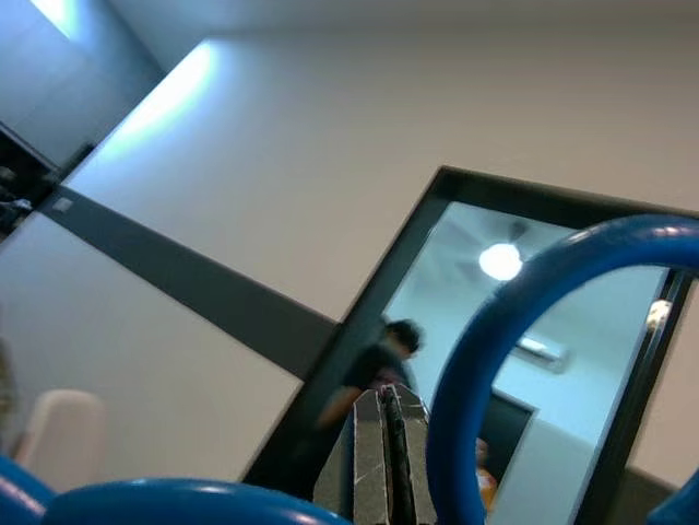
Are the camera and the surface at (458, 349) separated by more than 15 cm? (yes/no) no
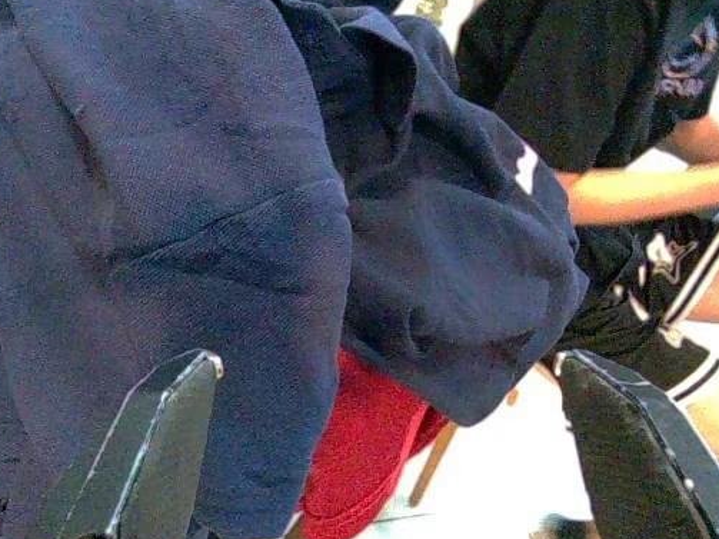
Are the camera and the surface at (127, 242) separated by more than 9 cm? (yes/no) yes
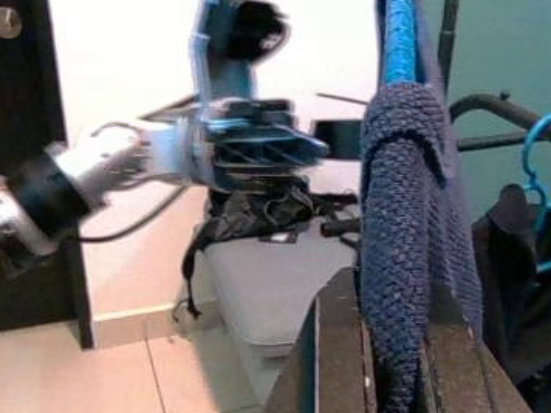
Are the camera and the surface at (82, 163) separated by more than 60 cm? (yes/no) no
